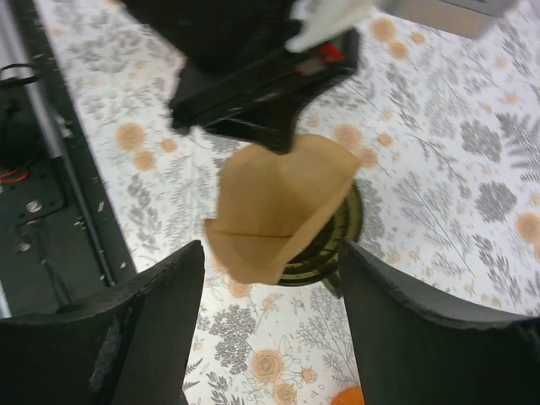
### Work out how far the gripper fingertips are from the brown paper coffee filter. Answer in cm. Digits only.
12.6

